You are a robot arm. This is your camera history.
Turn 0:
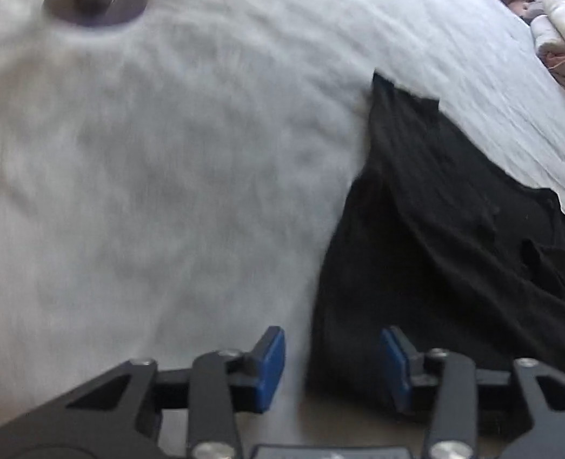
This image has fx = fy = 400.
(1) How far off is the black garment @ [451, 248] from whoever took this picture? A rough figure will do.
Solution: 26cm.
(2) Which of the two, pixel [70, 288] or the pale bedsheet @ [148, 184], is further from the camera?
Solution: The pale bedsheet @ [148, 184].
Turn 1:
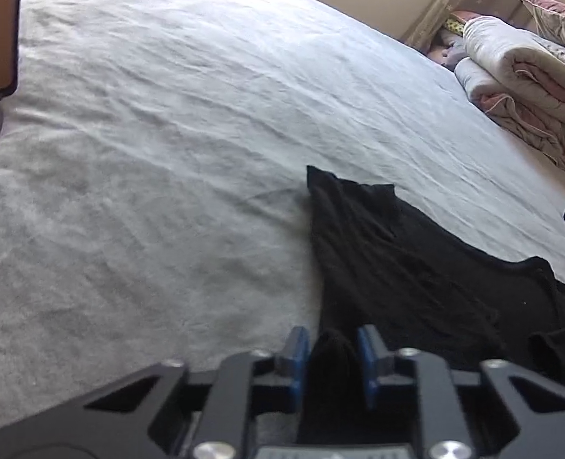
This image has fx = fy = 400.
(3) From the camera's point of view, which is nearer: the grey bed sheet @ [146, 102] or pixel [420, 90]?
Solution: The grey bed sheet @ [146, 102].
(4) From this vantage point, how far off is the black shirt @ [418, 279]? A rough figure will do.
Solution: 25cm.
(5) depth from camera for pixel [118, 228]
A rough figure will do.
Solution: 18cm.
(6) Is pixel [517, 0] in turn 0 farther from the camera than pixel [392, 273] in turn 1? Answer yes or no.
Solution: Yes.
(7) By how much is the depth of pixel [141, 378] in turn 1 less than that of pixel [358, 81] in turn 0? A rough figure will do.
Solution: 26cm.
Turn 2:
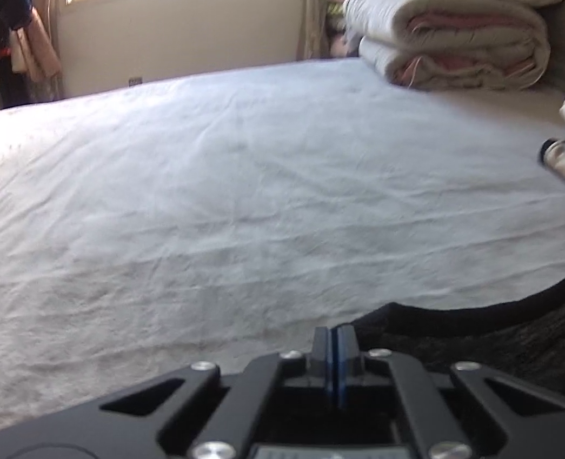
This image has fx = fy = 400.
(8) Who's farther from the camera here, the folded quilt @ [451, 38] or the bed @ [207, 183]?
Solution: The folded quilt.
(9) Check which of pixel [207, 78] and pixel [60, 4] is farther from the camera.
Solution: Pixel [60, 4].
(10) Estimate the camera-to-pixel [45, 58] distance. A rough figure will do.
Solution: 193cm.
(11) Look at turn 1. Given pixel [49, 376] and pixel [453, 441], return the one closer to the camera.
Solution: Pixel [453, 441].
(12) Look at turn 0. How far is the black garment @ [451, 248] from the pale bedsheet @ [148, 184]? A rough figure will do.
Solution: 20cm.
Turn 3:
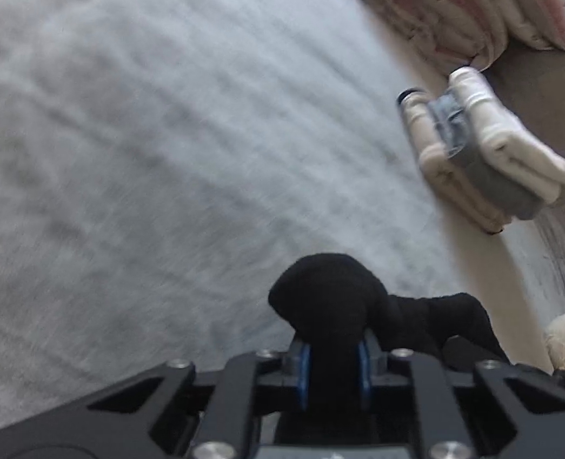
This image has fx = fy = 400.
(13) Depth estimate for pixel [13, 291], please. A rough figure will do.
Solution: 12cm.
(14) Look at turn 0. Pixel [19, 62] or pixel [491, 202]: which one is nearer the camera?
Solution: Pixel [19, 62].
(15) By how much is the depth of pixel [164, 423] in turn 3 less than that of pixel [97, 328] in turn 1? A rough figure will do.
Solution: 7cm.
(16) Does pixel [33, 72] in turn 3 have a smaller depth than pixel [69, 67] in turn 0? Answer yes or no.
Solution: Yes.
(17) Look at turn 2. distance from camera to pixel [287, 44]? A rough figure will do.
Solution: 232cm.
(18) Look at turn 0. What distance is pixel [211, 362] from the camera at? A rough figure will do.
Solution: 10cm.
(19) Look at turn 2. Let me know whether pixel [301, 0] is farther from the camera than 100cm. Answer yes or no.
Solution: Yes.
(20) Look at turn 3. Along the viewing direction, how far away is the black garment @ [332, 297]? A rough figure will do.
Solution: 15cm.
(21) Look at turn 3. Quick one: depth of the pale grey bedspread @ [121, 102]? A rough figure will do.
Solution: 21cm.
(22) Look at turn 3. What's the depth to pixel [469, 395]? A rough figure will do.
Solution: 8cm.
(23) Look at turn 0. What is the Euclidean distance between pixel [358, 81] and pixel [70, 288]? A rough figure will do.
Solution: 29cm.
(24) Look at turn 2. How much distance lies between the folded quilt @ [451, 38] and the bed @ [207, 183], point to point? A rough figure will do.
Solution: 79cm.
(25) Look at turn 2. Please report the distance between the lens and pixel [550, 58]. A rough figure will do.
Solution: 98cm.
